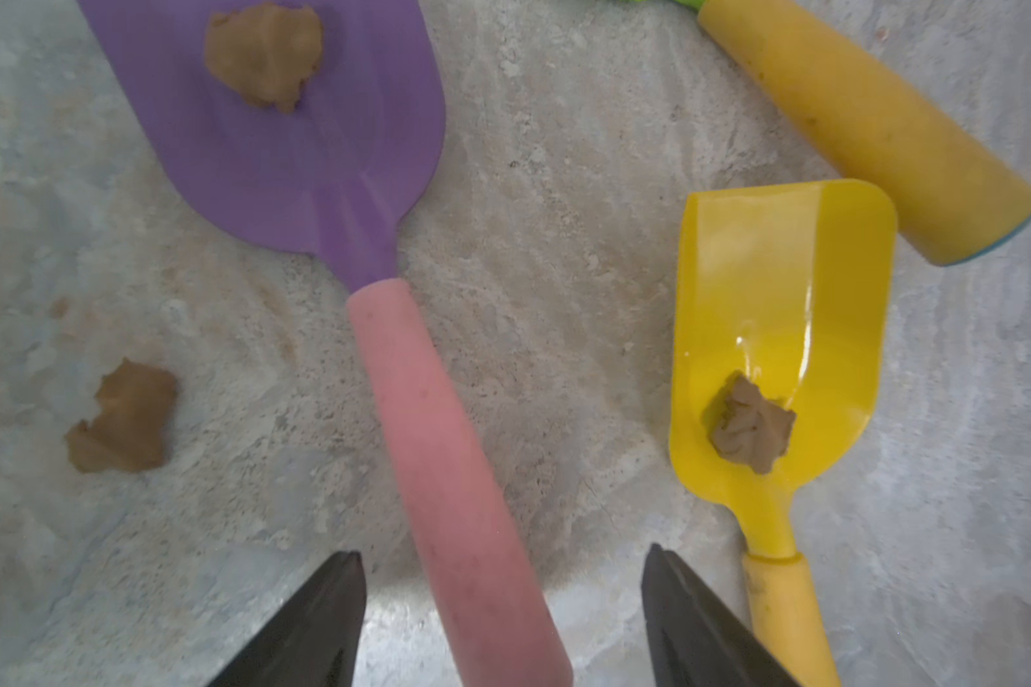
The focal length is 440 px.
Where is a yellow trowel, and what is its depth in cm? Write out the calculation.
Location: (785, 251)
Edge pixels: (672, 415), (857, 437)
Size in pixels = √((857 − 672)² + (437 − 415)²) = 186 px
Actual size ≈ 5.8 cm
Distance from the camera = focal length × actual size ÷ size in pixels = 440 × 5.8 ÷ 186 = 13.7 cm
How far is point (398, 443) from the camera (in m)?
0.102
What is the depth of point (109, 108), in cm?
11.1
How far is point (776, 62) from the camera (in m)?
0.132
